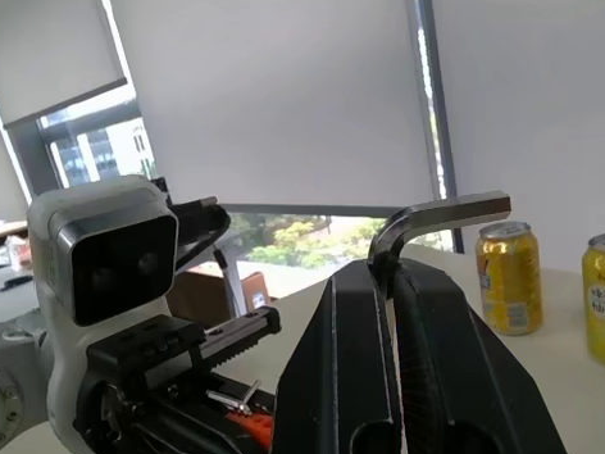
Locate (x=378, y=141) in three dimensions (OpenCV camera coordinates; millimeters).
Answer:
(159, -176, 1062)

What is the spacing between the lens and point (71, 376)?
0.20 m

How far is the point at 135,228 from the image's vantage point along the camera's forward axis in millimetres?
184

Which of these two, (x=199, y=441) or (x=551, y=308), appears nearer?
(x=199, y=441)

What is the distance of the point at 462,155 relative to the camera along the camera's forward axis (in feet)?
2.97

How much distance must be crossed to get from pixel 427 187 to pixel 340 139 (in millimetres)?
242

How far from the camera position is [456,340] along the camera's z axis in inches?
2.68

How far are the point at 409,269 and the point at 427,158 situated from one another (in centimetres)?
94.1

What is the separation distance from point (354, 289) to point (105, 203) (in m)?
0.13

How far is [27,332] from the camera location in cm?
24.1

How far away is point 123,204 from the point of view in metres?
0.18

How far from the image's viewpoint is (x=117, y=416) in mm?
184

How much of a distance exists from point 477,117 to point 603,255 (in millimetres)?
499

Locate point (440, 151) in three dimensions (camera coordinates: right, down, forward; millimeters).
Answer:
(256, -139, 943)

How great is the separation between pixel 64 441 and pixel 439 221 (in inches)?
7.08

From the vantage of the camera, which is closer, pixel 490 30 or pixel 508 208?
pixel 508 208

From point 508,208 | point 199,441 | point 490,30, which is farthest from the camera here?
point 490,30

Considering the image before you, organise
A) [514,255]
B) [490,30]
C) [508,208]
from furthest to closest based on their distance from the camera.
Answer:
[490,30] > [514,255] > [508,208]

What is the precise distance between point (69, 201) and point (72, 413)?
0.276 ft

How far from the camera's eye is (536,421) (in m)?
0.06

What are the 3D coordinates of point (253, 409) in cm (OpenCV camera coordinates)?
(-1.6, 5.9, 16.0)

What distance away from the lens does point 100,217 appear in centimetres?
17.8

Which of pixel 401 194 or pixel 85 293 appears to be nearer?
pixel 85 293
